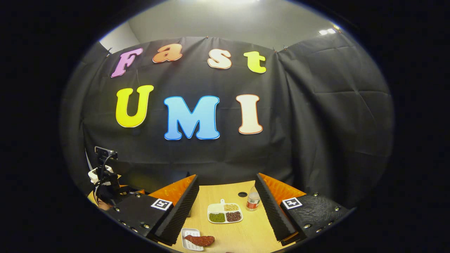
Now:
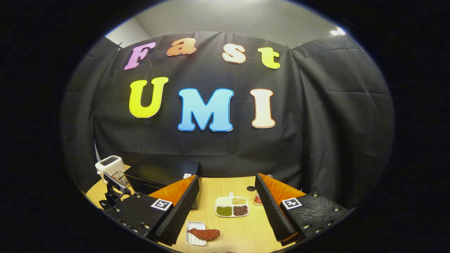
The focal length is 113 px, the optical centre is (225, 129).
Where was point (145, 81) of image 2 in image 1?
[130, 89]
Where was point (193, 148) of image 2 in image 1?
[181, 156]
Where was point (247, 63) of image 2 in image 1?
[233, 69]
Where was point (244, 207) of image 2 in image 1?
[237, 213]
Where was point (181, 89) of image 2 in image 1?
[166, 98]
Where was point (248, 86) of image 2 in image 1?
[233, 92]
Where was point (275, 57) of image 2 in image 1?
[261, 61]
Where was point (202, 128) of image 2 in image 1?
[189, 136]
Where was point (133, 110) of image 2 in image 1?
[120, 119]
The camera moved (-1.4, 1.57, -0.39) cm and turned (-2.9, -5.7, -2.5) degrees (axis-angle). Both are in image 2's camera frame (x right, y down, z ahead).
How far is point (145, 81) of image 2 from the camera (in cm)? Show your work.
In image 1: (130, 89)
Lens distortion: too large to triangulate
Depth by eye: about 56.6 cm
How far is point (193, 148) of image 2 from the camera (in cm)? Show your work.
In image 1: (181, 156)
Lens distortion: too large to triangulate
Depth by eye: about 66.6 cm
